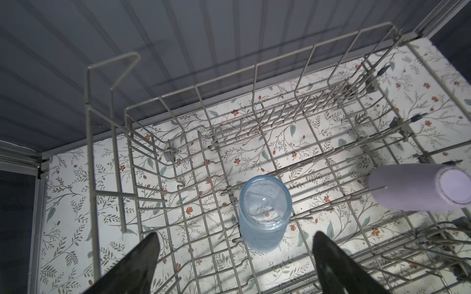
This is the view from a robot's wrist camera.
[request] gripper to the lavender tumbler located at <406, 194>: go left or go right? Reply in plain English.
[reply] To bring the tool in line with the lavender tumbler located at <406, 194>, nudge it right.
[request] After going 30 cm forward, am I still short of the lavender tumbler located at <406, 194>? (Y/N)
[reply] N.
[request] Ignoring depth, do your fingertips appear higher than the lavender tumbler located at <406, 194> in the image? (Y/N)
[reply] N.
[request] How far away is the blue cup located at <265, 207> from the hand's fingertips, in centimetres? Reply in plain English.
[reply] The distance separating the blue cup located at <265, 207> from the fingertips is 11.2 cm.
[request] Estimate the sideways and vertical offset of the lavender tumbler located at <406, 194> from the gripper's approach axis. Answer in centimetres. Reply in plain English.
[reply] The alignment correction needed for the lavender tumbler located at <406, 194> in the end effector's frame is 26.7 cm to the right and 9.0 cm down.
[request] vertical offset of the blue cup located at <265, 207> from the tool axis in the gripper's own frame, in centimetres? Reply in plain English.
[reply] For the arm to point straight at the blue cup located at <265, 207>, its up/down shift in gripper coordinates is 6.4 cm down.
